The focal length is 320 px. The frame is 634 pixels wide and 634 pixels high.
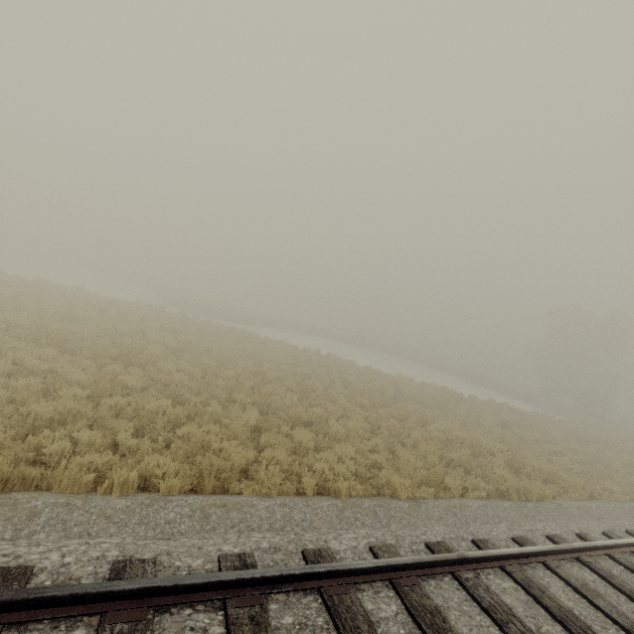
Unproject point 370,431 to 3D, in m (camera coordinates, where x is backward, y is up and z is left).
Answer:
(-11.21, -4.09, -1.88)

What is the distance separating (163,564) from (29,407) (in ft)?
15.8

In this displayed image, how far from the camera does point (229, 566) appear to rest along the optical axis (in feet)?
11.7

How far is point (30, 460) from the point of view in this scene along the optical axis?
17.3ft

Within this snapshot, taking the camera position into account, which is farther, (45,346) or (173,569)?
(45,346)

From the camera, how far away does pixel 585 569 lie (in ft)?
18.4

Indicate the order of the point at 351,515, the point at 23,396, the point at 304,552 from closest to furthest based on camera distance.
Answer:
the point at 304,552
the point at 351,515
the point at 23,396

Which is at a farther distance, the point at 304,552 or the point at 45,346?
the point at 45,346

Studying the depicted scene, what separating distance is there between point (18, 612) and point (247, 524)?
2557 millimetres

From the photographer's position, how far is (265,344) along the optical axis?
72.3 feet

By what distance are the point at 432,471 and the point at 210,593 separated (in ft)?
22.1

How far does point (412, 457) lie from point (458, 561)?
162 inches

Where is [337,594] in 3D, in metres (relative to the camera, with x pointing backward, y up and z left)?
(-3.61, -3.17, -0.23)

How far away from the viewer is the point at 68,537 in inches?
142

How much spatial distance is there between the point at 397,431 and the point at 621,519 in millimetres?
6365

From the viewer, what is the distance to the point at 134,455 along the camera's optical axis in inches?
239

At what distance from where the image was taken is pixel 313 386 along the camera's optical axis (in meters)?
14.5

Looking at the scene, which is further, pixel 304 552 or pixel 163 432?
pixel 163 432

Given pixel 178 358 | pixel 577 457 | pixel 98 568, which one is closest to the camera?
pixel 98 568

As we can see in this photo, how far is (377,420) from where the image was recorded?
40.4 ft

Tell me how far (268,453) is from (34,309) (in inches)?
516

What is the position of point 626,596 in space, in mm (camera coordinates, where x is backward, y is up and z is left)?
(-5155, -4566, -5037)
